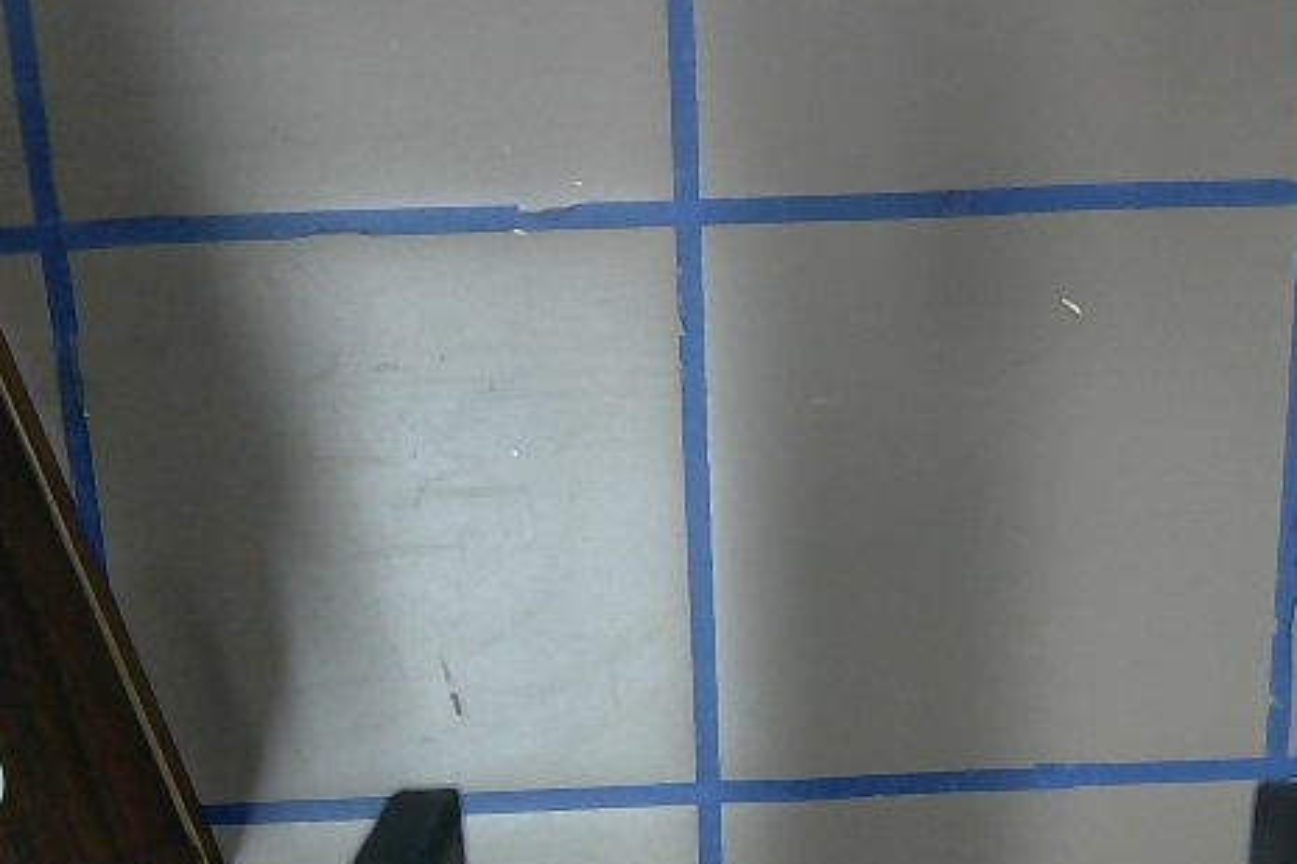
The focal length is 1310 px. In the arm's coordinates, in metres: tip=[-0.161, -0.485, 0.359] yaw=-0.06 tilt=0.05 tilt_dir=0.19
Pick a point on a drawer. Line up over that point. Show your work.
Drawer: at (54, 669)
Spot straight below the gripper: (767, 423)
Offset right in the image ≈ -0.253 m
Offset up in the image ≈ -0.074 m
Image right, in the arm's axes = (cos(yaw), sin(yaw)) = (cos(-0.06), sin(-0.06)) = (0.998, -0.060)
Image up, in the arm's axes = (-sin(yaw), cos(yaw)) = (0.060, 0.998)
Move = offset right × image right + offset up × image up = -0.253 × (0.998, -0.060) + (-0.074) × (0.060, 0.998) = (-0.257, -0.059) m
Target = tip + move = (-0.161, -0.485) + (-0.257, -0.059) = (-0.418, -0.544) m
Distance to move = √((-0.257)² + (-0.059)²) = 0.264 m
Lined up to begin with (within 0.02 m)? 0.264 ≥ 0.02, so no
